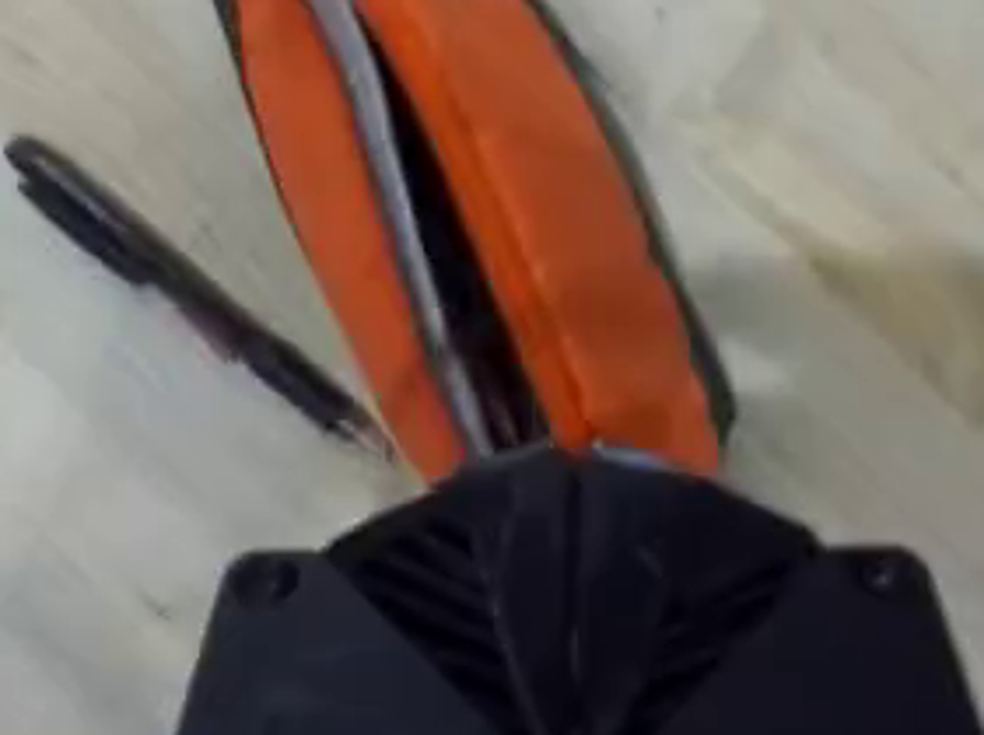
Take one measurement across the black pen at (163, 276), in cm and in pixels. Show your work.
Actual span ≈ 14.0 cm
Endpoints: (7, 146), (376, 453)
Span in pixels = √((376 − 7)² + (453 − 146)²) = 480 px
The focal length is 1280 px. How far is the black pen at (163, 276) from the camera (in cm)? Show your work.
Distance = focal length × actual span / span in pixels = 1280 × 14.0 / 480 = 37.3 cm
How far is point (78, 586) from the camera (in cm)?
39.4
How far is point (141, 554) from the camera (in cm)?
39.1
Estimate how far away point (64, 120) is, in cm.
38.3
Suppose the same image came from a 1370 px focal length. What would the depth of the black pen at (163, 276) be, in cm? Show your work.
Distance = focal length × actual span / span in pixels = 1370 × 14.0 / 480 = 40.0 cm
